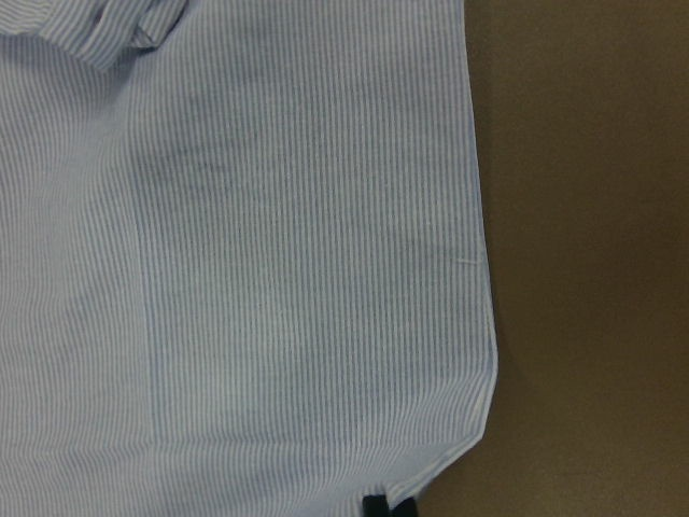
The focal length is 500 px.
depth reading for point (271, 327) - 22.0 centimeters
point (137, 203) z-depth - 21.9 centimeters
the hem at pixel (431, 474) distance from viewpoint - 20.2 centimeters
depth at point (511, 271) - 20.9 centimeters
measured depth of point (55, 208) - 22.8 centimeters
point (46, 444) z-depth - 23.2 centimeters
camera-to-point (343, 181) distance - 21.3 centimeters
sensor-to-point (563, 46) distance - 20.3 centimeters
